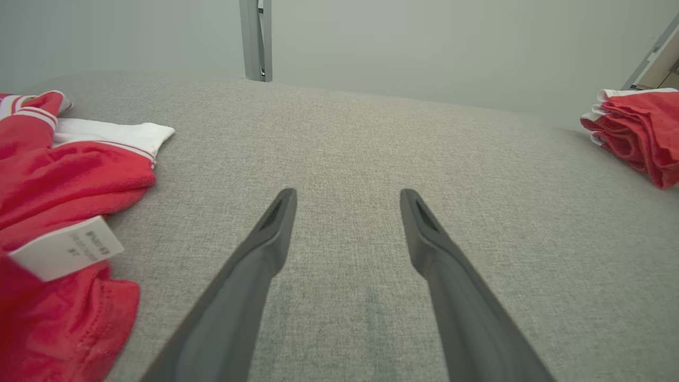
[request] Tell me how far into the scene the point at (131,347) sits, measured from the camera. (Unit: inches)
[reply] 4.2in
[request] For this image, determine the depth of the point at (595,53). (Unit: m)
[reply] 0.583m
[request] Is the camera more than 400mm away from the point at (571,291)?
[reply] No
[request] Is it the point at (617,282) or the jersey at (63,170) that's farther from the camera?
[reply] The point at (617,282)
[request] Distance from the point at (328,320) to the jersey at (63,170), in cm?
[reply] 16.3cm
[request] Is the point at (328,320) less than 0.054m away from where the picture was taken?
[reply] No
